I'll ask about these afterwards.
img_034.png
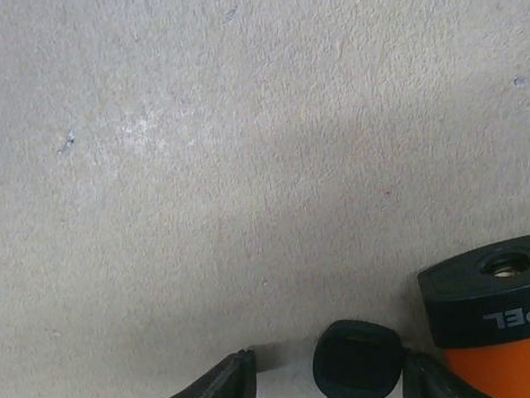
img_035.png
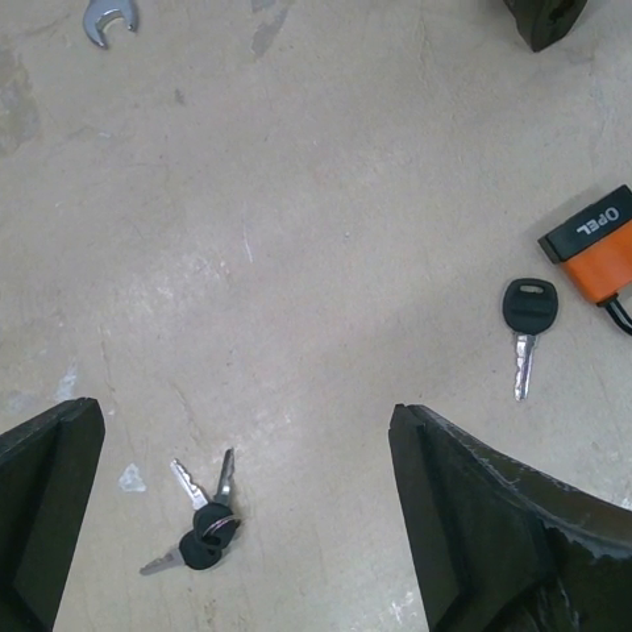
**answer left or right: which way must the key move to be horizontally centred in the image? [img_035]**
Left

